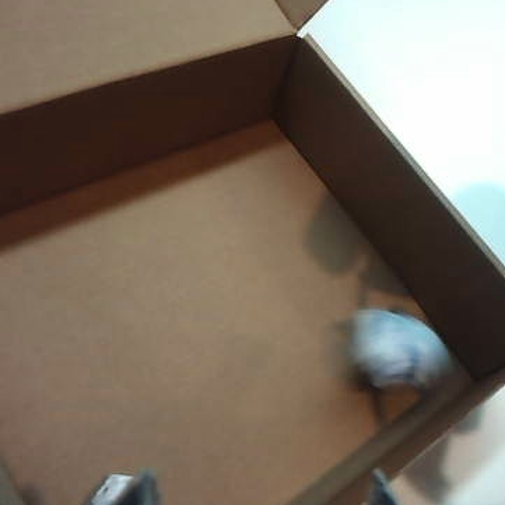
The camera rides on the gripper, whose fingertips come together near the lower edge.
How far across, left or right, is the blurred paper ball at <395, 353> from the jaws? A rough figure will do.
Should be 4 cm right.
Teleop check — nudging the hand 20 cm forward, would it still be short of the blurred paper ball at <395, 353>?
no
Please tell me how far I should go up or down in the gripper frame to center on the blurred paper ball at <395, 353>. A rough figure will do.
Move 9 cm down.
